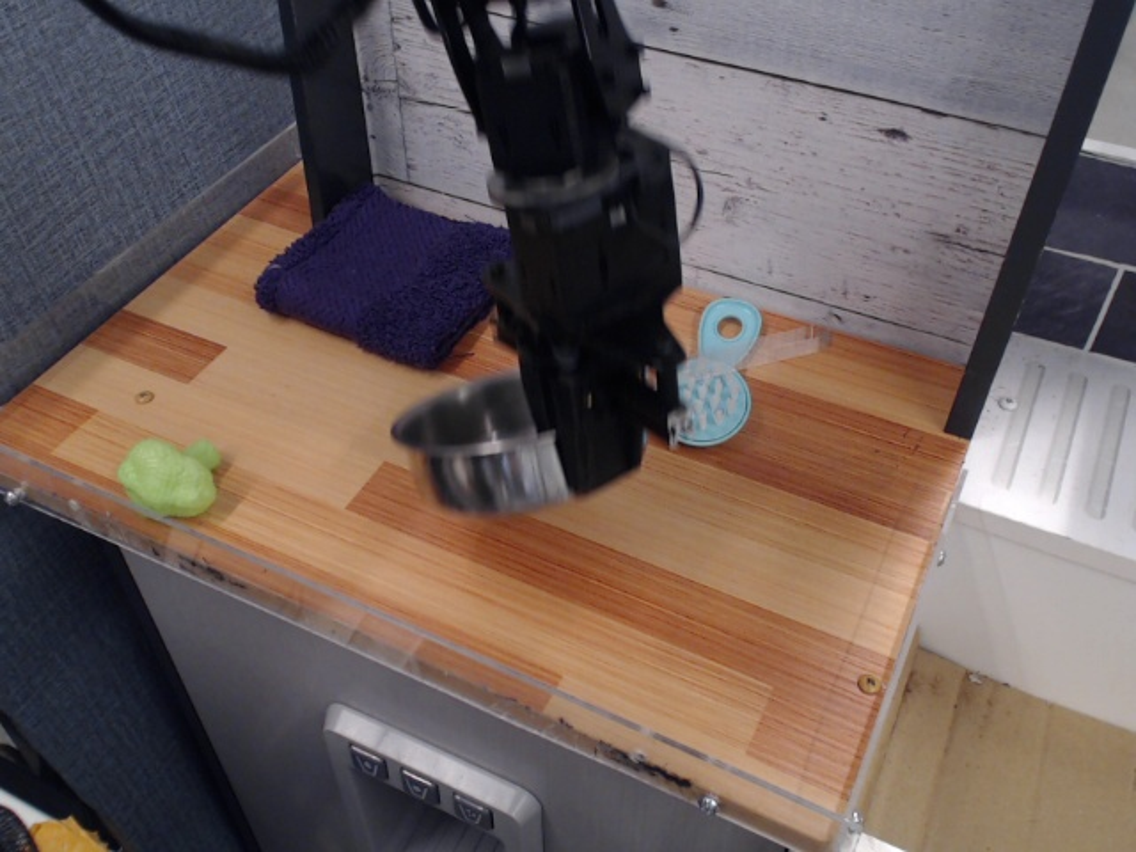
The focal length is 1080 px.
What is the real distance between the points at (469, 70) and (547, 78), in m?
0.028
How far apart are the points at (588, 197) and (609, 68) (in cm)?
3.7
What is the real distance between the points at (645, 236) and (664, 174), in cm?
2.0
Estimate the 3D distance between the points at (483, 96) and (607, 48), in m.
0.037
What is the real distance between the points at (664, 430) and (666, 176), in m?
0.078
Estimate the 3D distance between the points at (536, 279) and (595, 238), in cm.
2.4
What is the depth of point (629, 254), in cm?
33.4
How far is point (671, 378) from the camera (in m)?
0.317
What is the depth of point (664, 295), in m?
0.343
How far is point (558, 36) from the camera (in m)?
0.315
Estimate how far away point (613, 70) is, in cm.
30.4
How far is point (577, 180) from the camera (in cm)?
30.9
